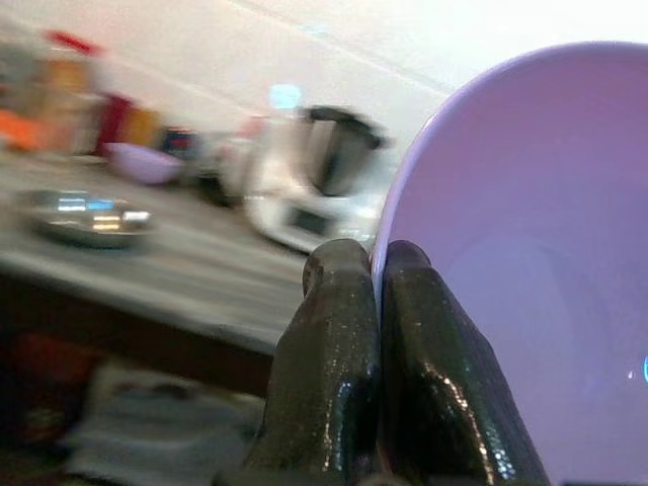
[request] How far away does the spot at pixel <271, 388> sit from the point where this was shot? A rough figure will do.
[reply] approx. 60 mm
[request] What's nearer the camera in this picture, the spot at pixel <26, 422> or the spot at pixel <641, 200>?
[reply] the spot at pixel <641, 200>
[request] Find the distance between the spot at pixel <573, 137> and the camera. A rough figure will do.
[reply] approx. 120 mm
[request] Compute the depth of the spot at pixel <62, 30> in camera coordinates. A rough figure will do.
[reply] approx. 1010 mm
